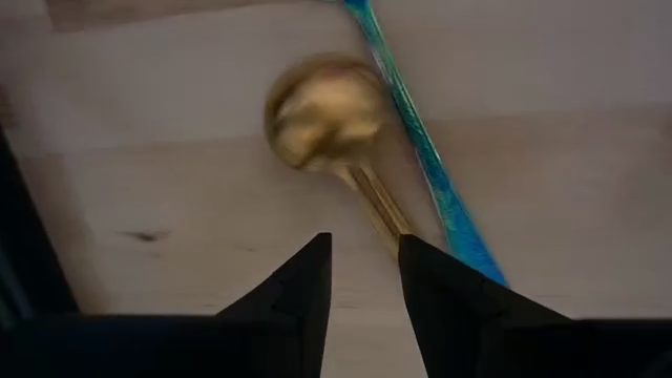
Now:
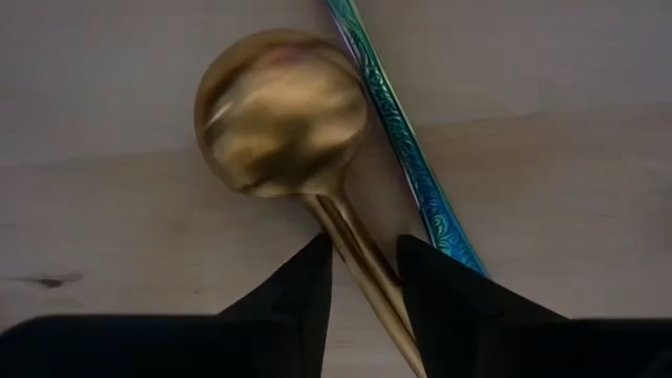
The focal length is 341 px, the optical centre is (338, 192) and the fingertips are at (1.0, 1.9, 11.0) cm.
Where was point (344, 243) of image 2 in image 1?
[369, 201]
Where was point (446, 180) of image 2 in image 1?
[451, 161]
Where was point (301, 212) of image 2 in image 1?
[337, 182]
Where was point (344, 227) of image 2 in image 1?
[369, 187]
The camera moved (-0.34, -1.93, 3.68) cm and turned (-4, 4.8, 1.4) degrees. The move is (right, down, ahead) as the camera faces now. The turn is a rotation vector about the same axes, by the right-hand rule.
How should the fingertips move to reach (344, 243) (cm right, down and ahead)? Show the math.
Match in image 1: (369, 201)
Lens distortion: small
Corrected for the turn = (369, 201) rotated by (4, -4.8, -1.4) degrees = (340, 177)
Parallax in y = 177 - 243 = -66 px
Pixels from centre = 177 - 192 = -15 px
Depth = (focal length · move down - pixels from centre · move ahead) / parallax = (341 · (-1.93) - (-15) · 3.68) / (-66) = (-658.13 - (-55.2)) / (-66) = -602.93 / (-66) = 9.1 cm
Right of the camera = (x - centre x) · depth / focal length = (344 - 338) · 9.1 / 341 = 0.2 cm
Down from the camera = (y - centre y) · depth / focal length = (243 - 192) · 9.1 / 341 = 1.4 cm
Offset = (right, down, depth) - fingertips = (0.2, 1.4, 9.1) - (1.0, 1.9, 11.0) = (-0.8, -0.5, -1.9) cm
Between the fingers? maybe
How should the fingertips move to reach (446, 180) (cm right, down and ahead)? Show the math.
Match in image 1: (451, 161)
Lens distortion: small
Corrected for the turn = (451, 161) rotated by (4, -4.8, -1.4) degrees = (420, 135)
Parallax in y = 135 - 180 = -45 px
Pixels from centre = 135 - 192 = -57 px
Depth = (focal length · move down - pixels from centre · move ahead) / parallax = (341 · (-1.93) - (-57) · 3.68) / (-45) = (-658.13 - (-209.76)) / (-45) = -448.37 / (-45) = 10.0 cm
Right of the camera = (x - centre x) · depth / focal length = (446 - 338) · 10.0 / 341 = 3.2 cm
Down from the camera = (y - centre y) · depth / focal length = (180 - 192) · 10.0 / 341 = -0.4 cm
Offset = (right, down, depth) - fingertips = (3.2, -0.4, 10.0) - (1.0, 1.9, 11.0) = (2.2, -2.3, -1.0) cm
Between the fingers? no
